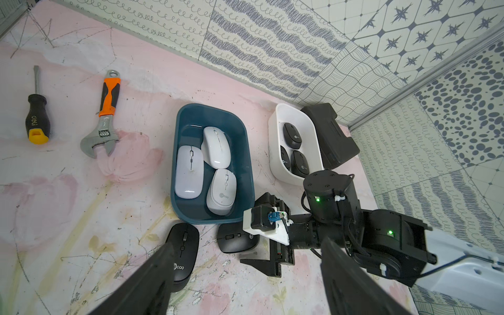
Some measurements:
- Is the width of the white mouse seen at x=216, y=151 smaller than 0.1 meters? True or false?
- True
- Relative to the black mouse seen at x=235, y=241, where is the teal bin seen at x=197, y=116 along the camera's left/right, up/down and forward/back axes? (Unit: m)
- Left: 0.10 meters; up: 0.25 meters; forward: 0.07 meters
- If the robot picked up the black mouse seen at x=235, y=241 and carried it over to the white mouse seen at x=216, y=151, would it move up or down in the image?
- Up
